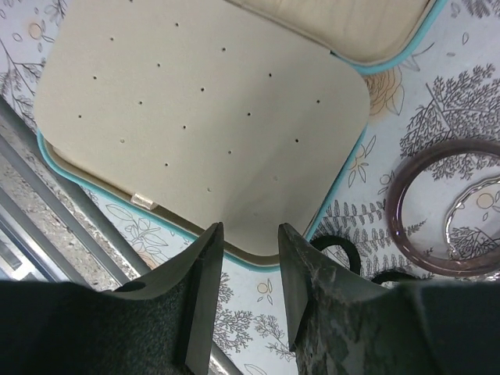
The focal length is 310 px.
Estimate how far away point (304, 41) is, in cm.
13.9
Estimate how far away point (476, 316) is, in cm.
3.1
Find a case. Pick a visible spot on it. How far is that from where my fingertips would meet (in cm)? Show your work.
Where the fingertips would meet: at (251, 229), depth ≈ 14.9 cm
Case: at (195, 118), depth ≈ 15.0 cm
Ahead = object depth − fingertip depth = 15.0 − 14.9 = 0.1 cm
Right of the fingertips ≈ -2.7 cm
Down from the fingertips ≈ -5.4 cm
Total distance = √(ahead² + right² + down²) = √(0.1² + (-2.7)² + (-5.4)²) = 6.0 cm
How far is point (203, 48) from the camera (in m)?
0.144
